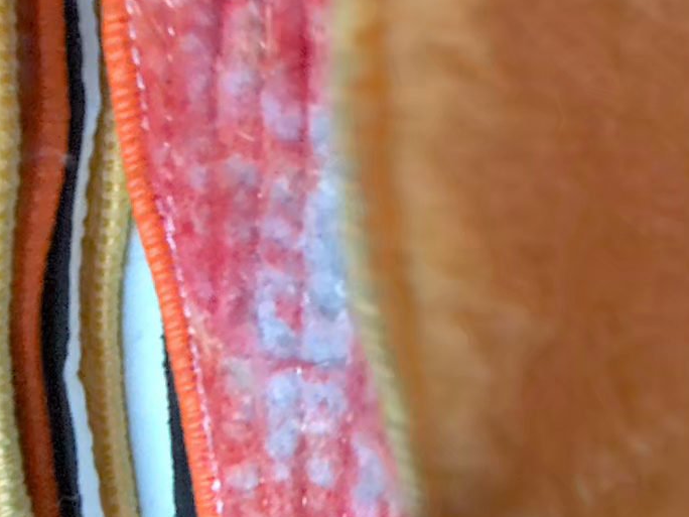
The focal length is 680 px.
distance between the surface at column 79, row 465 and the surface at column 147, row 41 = 9.6 centimetres
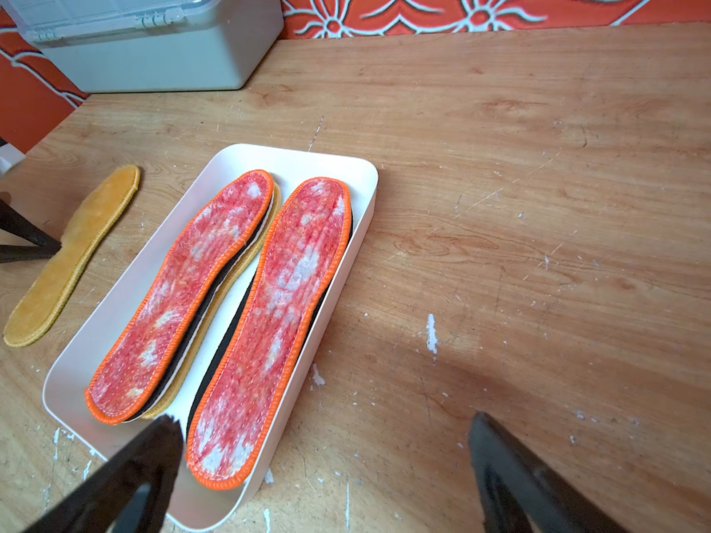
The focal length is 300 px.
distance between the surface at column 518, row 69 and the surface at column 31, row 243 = 62.5 centimetres
